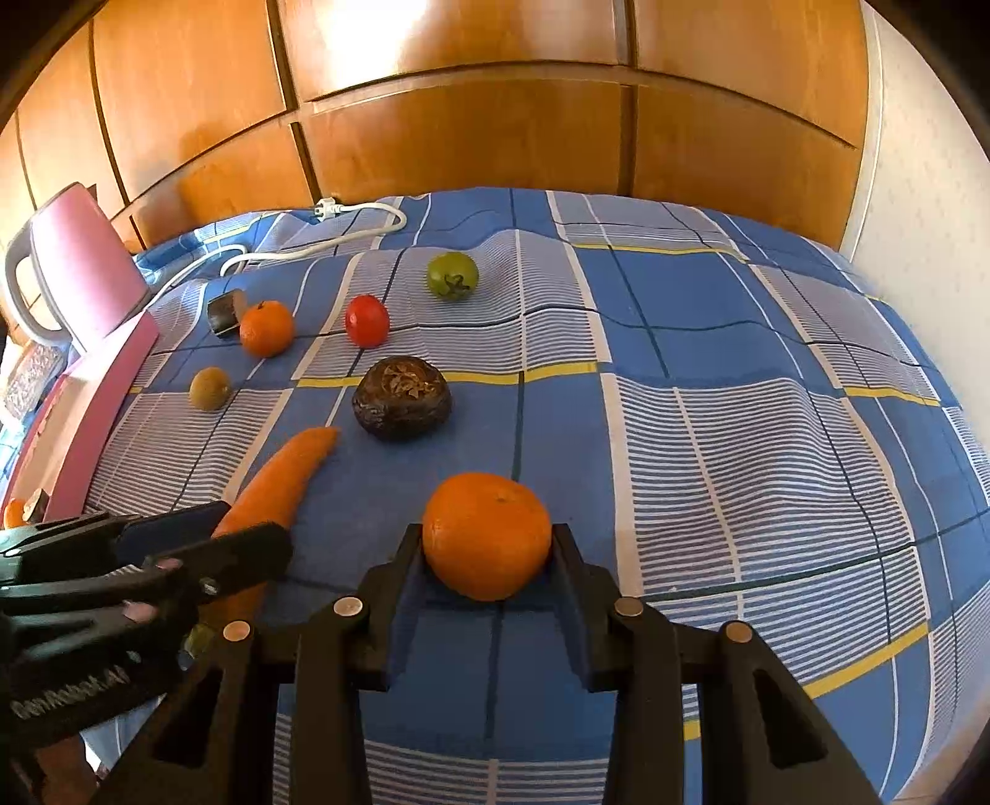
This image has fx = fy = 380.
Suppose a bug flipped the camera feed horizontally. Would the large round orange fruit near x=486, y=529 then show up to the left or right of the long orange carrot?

left

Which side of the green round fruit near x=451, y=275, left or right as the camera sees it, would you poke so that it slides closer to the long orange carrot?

right

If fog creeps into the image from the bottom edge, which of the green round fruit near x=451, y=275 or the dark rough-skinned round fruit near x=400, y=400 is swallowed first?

the dark rough-skinned round fruit

